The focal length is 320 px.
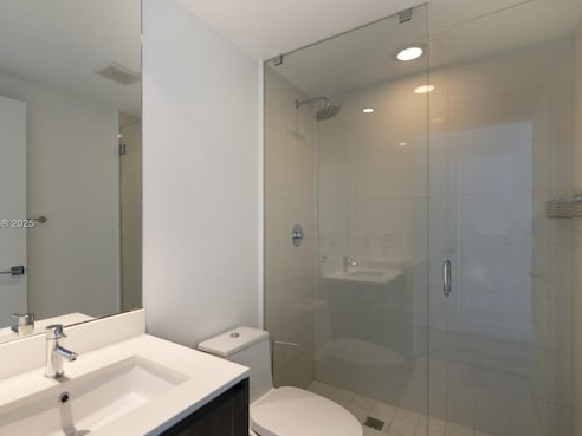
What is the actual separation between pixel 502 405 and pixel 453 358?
0.34m

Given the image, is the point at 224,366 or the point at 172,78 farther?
the point at 172,78

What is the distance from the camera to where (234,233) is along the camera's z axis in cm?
184

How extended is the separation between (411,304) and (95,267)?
1.88m

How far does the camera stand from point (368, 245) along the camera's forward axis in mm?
2265

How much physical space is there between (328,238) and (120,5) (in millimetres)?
1758

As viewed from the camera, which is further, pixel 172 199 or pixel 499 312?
pixel 499 312

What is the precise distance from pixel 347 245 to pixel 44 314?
178 cm

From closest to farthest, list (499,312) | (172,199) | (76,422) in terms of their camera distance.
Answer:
(76,422), (172,199), (499,312)

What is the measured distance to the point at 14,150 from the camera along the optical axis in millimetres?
965

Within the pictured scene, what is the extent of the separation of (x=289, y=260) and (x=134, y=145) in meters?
1.27

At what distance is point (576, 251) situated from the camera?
6.09 ft

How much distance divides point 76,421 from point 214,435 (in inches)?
16.6

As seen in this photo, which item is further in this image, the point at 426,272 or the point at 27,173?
the point at 426,272

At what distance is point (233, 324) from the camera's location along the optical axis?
70.7 inches

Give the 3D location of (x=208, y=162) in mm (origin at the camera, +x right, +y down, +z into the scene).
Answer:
(-436, -288, 1644)

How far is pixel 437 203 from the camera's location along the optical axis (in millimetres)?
2208

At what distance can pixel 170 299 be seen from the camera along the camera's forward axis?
1415mm

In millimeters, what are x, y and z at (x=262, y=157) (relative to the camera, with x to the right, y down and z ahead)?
(-197, -386, 2064)

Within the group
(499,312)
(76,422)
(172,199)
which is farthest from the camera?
(499,312)

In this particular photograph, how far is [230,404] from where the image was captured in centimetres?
92

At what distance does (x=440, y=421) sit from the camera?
6.91ft

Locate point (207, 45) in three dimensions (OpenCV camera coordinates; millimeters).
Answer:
(-439, -891, 1645)
